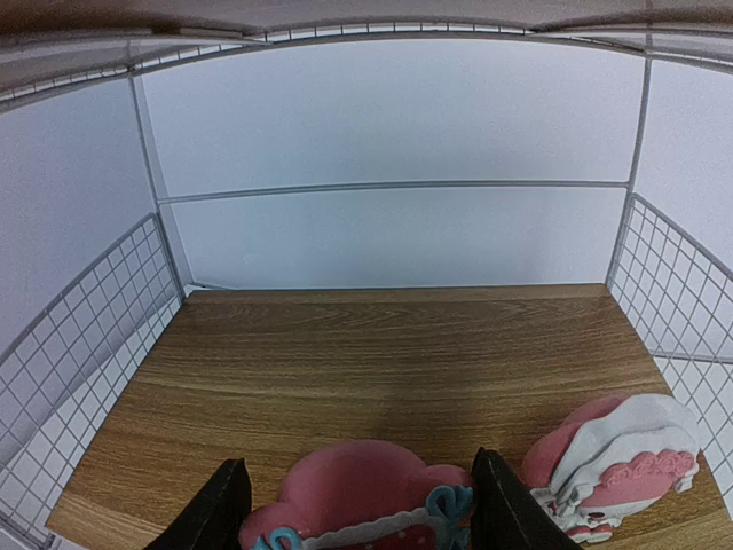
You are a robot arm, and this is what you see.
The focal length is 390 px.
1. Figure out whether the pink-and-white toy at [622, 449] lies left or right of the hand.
Right
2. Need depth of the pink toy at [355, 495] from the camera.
Around 0.070 m
